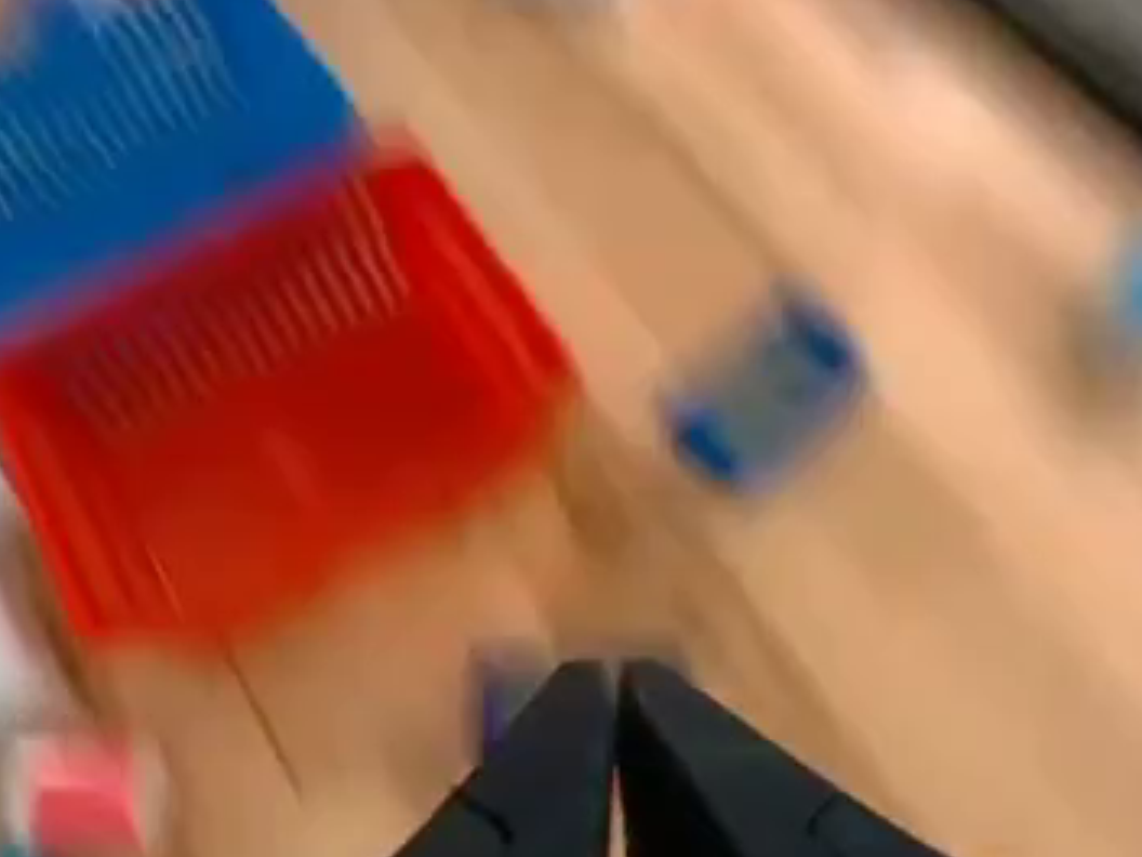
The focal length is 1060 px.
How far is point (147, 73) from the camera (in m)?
0.38
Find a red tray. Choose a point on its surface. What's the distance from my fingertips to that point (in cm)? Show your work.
Where the fingertips would meet: pixel (631, 716), depth ≈ 10.9 cm
Red tray: pixel (261, 400), depth ≈ 35.5 cm
Forward = object depth - fingertip depth = 35.5 - 10.9 = 24.6 cm
Right of the fingertips ≈ -10.0 cm
Down from the fingertips ≈ -6.4 cm
Total distance = √(forward² + right² + down²) = √(24.6² + (-10.0)² + (-6.4)²) = 27.3 cm
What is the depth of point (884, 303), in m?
0.35
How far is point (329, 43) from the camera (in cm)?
41.5
